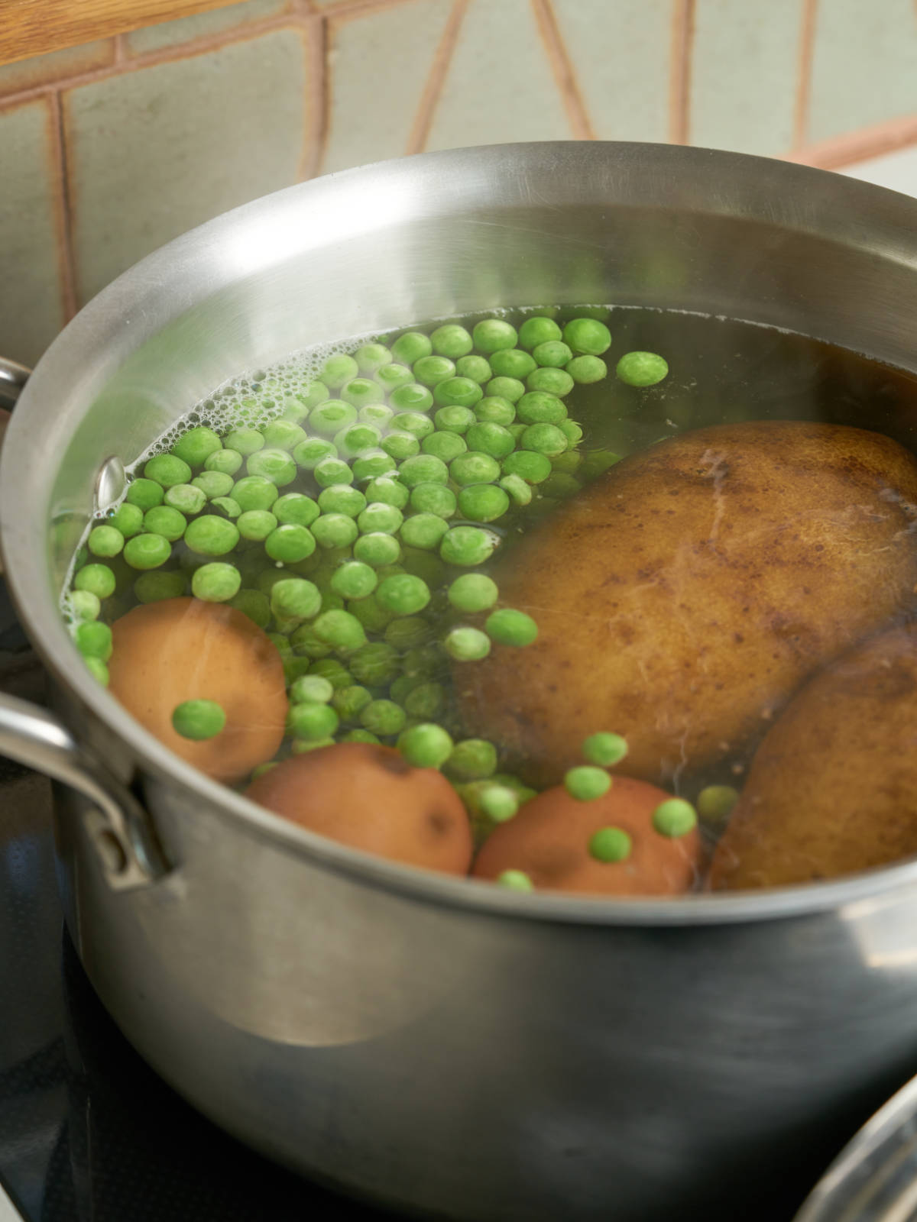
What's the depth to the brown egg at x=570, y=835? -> I'd say 0.366 meters.
